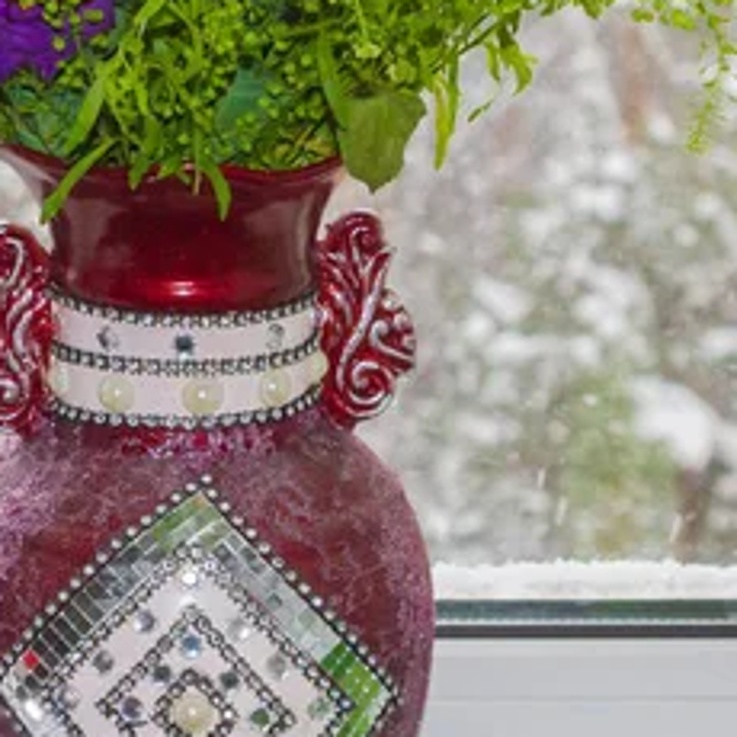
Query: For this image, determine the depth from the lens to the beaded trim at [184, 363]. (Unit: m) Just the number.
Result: 1.485
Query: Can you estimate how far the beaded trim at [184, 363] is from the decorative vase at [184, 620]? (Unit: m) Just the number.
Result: 0.085
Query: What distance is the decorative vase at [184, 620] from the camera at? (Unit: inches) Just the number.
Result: 57.7
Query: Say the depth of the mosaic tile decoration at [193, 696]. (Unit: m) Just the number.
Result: 1.465
